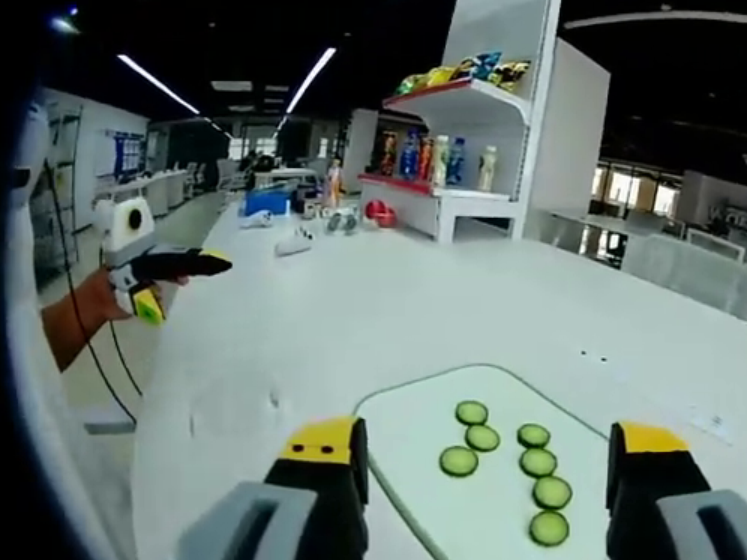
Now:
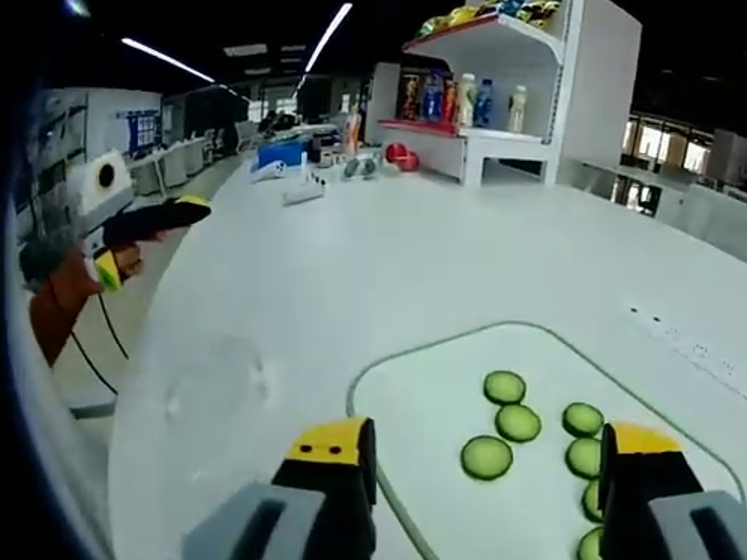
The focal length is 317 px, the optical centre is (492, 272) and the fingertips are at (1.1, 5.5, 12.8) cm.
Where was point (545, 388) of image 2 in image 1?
[503, 413]
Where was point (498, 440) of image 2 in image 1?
[466, 449]
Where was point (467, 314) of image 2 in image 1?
[440, 358]
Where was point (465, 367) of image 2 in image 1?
[440, 398]
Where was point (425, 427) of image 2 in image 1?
[411, 440]
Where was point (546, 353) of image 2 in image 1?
[505, 388]
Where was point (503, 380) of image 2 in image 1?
[470, 407]
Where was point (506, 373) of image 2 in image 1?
[472, 402]
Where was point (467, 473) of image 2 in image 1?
[444, 471]
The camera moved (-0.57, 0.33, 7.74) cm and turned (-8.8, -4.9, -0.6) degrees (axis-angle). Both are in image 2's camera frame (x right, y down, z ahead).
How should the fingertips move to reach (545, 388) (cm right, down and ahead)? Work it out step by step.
In image 1: (503, 413)
Lens distortion: too large to triangulate
Estimated depth: about 24.1 cm
Right of the camera: about 4.3 cm
Down from the camera: about 9.3 cm
Offset = (right, down, depth) - fingertips = (4.3, 9.3, 24.1) - (1.1, 5.5, 12.8) = (3.2, 3.8, 11.3) cm
Between the fingers? no
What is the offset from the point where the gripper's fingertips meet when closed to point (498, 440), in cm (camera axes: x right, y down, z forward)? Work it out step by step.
In image 1: (466, 449)
Lens distortion: too large to triangulate
Estimated depth: about 18.7 cm
Right of the camera: about 0.4 cm
Down from the camera: about 11.0 cm
Offset = (right, down, depth) - fingertips = (0.4, 11.0, 18.7) - (1.1, 5.5, 12.8) = (-0.7, 5.5, 5.9) cm
Between the fingers? no
